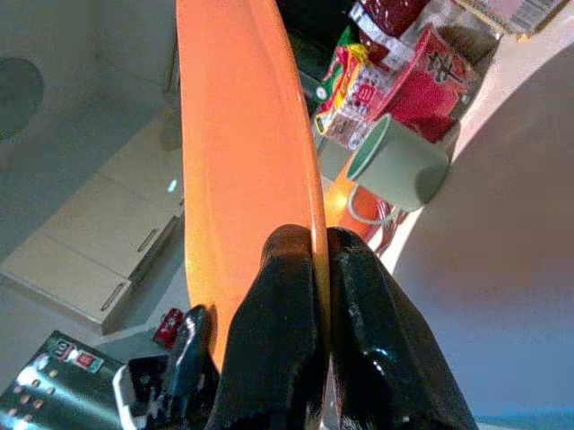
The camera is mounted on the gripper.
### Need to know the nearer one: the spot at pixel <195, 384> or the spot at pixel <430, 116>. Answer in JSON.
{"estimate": "spot at pixel <195, 384>"}

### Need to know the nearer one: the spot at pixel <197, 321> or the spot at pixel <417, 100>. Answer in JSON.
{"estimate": "spot at pixel <197, 321>"}

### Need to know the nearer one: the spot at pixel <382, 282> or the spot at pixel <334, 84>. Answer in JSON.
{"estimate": "spot at pixel <382, 282>"}

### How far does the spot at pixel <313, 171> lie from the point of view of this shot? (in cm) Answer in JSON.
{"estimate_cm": 7.7}

